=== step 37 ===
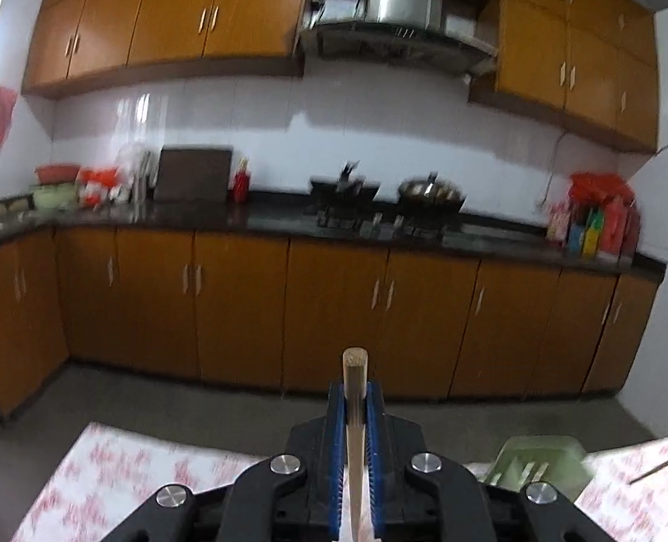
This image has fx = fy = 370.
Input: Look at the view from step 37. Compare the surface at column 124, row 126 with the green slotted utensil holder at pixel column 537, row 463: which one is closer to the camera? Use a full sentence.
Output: The green slotted utensil holder at pixel column 537, row 463 is closer.
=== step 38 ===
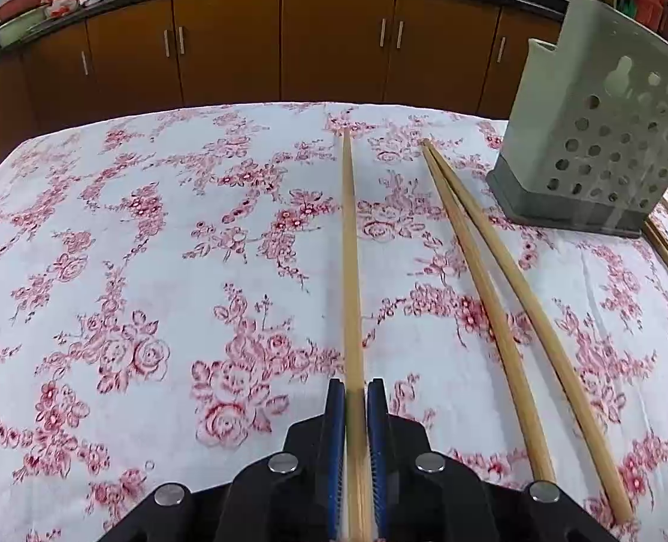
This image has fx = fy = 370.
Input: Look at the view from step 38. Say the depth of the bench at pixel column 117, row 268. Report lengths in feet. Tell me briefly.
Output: That's 0.5 feet.
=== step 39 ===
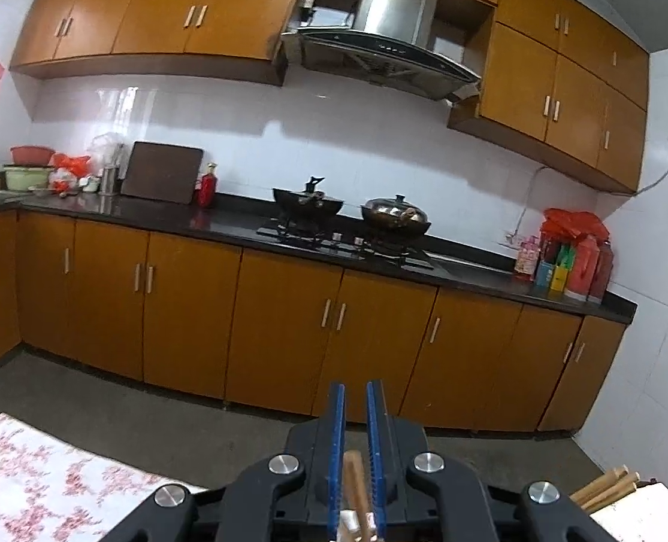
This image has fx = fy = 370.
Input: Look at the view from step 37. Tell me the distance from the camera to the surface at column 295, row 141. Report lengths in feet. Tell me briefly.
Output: Maybe 6.0 feet.
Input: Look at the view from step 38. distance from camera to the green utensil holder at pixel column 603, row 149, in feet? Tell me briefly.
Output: Maybe 0.5 feet.
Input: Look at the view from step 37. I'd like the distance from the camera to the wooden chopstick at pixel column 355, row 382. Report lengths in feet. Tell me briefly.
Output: The depth is 0.4 feet.
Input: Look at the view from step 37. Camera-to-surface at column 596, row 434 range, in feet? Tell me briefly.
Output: The surface at column 596, row 434 sits about 4.4 feet away.
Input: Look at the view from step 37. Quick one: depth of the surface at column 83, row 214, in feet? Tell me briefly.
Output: Maybe 4.9 feet.
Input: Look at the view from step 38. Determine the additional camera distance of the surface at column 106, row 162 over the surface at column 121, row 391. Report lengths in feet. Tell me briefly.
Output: Something like 0.4 feet.
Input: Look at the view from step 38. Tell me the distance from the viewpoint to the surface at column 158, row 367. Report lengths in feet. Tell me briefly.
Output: It's about 0.4 feet away.
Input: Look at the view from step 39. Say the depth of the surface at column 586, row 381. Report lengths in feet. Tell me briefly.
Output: The depth is 5.1 feet.
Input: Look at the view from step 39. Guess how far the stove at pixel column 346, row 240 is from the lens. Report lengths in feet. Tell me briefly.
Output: 5.1 feet from the camera.
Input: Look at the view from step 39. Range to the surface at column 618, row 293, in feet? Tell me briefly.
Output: 5.4 feet, roughly.
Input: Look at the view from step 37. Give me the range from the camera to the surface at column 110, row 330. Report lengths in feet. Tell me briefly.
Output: 4.9 feet, roughly.
